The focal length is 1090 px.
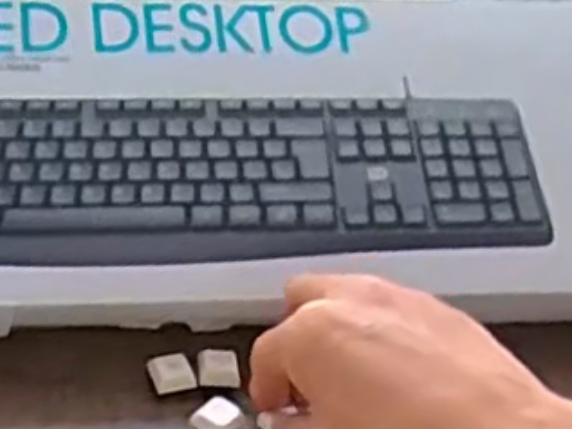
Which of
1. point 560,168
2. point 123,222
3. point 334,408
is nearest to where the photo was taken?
point 334,408

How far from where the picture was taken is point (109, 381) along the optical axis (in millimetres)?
479

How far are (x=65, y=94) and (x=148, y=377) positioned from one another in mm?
135

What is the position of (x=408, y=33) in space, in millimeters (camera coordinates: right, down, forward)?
(59, -88, 554)

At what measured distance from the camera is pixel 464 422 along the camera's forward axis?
35.6 cm

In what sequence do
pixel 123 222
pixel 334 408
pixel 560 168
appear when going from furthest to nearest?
1. pixel 560 168
2. pixel 123 222
3. pixel 334 408

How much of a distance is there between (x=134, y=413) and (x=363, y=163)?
15.8cm

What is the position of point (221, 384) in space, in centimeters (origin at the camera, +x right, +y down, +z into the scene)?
(-2.9, 7.6, 48.4)

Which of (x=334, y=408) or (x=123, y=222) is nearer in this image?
(x=334, y=408)

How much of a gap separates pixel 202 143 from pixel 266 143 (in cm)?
3.0

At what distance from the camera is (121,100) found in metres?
0.501

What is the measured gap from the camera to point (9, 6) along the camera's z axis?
503 millimetres

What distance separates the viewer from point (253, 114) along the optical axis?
51.7 cm

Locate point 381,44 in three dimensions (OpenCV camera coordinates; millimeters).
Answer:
(45, -82, 547)

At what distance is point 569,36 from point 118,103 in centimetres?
23.7

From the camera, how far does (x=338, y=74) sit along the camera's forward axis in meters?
0.536

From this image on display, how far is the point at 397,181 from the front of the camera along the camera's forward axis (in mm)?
524

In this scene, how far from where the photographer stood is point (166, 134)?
19.68 inches

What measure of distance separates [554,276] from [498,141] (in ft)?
0.233

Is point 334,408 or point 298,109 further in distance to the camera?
point 298,109

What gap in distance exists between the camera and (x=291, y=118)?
1.712ft

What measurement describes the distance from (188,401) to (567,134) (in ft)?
0.748

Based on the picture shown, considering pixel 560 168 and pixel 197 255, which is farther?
pixel 560 168
